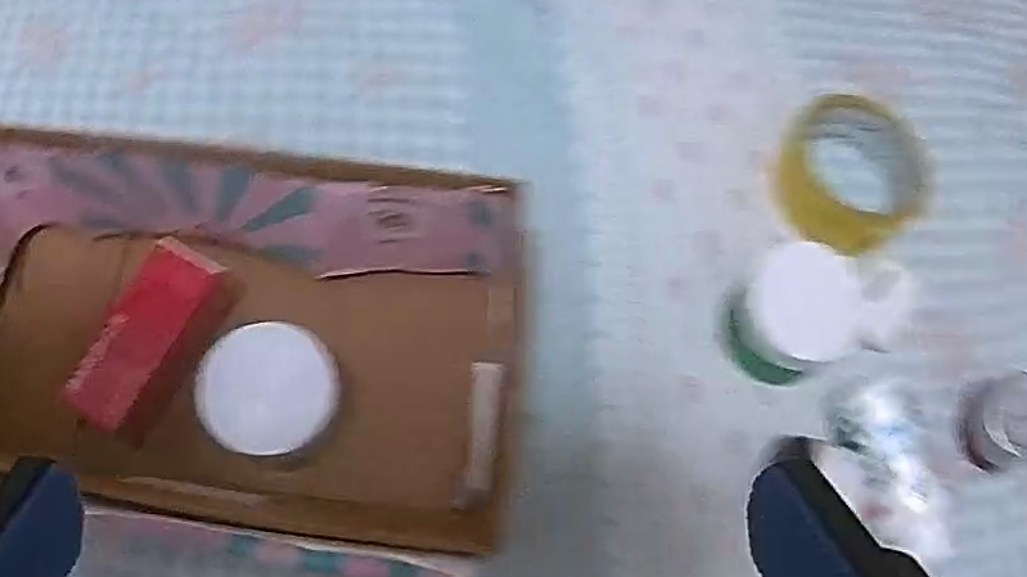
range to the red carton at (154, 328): 38 centimetres.
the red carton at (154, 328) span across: 5 centimetres.
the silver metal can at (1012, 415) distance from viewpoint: 33 centimetres.
